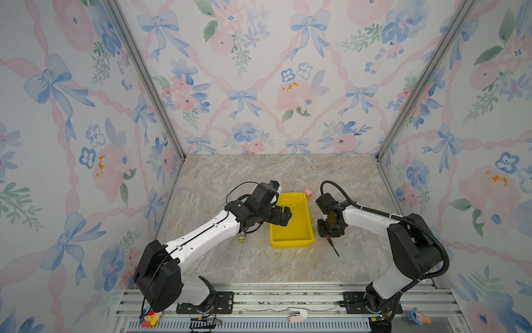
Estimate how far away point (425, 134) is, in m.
0.914
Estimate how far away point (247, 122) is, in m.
1.091
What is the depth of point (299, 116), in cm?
106.1
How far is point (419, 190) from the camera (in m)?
0.946
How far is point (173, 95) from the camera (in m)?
0.968
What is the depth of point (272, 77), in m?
0.911
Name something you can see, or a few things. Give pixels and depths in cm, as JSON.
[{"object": "blue pink small toy", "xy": [414, 314], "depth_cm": 70.6}, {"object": "small green grey toy", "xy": [242, 235], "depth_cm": 88.9}, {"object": "aluminium front rail frame", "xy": [276, 305], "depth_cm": 75.9}]
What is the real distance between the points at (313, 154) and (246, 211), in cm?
76.4
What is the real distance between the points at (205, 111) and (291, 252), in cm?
78.9
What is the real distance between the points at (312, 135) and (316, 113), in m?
0.139
